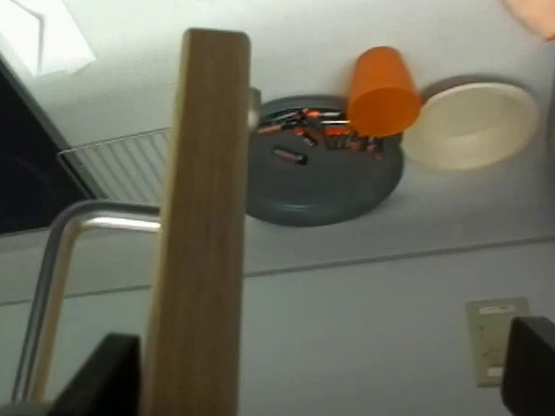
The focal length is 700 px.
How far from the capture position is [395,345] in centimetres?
94.6

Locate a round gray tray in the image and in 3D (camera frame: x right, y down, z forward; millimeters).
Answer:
[316,192], at (53, -22, 1024)

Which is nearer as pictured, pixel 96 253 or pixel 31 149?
pixel 31 149

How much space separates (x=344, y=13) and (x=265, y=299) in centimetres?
42.5

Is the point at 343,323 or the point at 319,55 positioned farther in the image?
the point at 343,323

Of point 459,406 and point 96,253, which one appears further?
point 96,253

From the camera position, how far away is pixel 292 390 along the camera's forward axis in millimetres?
946

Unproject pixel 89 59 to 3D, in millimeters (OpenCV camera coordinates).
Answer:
(-231, -183, 854)

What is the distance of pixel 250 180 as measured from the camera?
101.0 cm

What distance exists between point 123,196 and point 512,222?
1.823 ft

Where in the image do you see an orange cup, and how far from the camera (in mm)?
(383, 89), 795 mm

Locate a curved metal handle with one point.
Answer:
[116, 218]

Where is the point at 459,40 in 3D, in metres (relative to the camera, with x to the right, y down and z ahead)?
(0.199, -0.185, 0.839)

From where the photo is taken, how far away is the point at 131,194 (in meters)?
1.066

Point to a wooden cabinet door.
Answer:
[197,244]

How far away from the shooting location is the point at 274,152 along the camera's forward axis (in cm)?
96.8

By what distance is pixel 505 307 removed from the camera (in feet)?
3.083

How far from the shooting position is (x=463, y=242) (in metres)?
1.007

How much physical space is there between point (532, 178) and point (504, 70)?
7.29 inches

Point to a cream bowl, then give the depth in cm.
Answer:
(469, 134), 95.5 cm

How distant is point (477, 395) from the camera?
2.896ft

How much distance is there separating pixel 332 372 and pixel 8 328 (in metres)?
0.559
